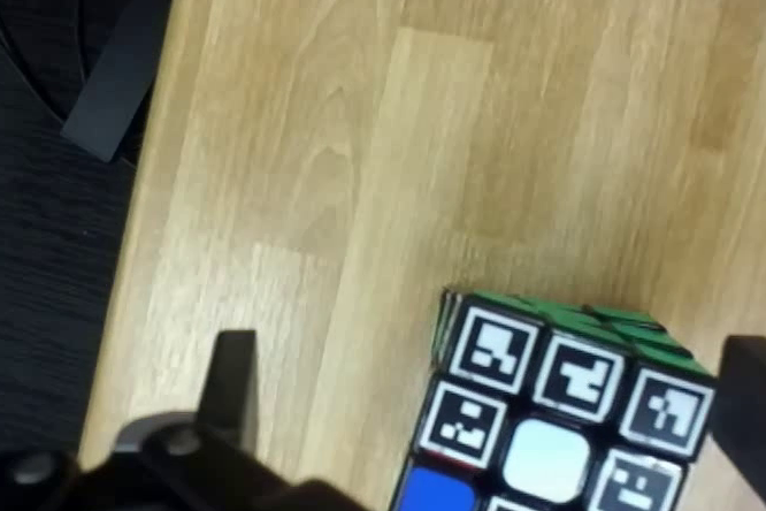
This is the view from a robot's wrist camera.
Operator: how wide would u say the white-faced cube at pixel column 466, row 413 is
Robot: 1.3 cm
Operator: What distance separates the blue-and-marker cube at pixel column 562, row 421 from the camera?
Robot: 15.2 cm
